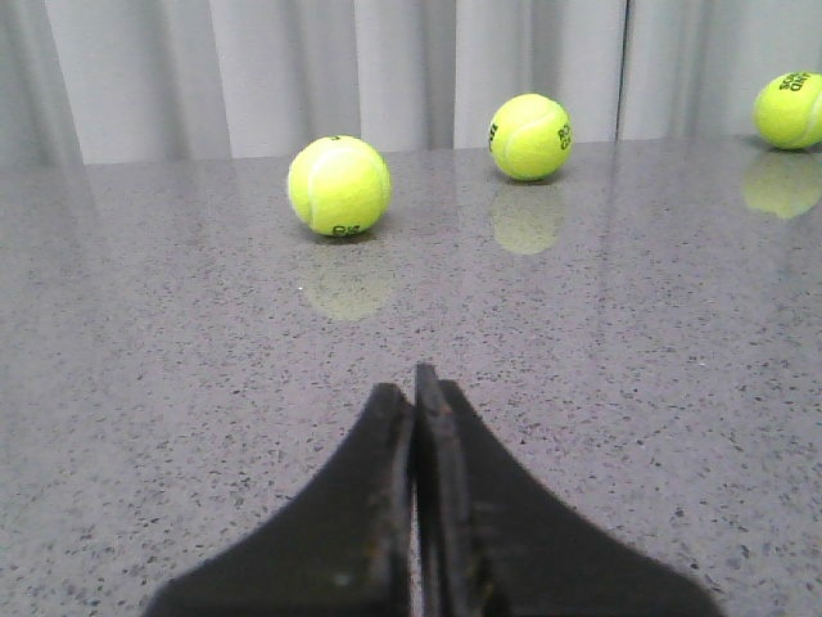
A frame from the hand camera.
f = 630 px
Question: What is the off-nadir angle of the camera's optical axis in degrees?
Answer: 62°

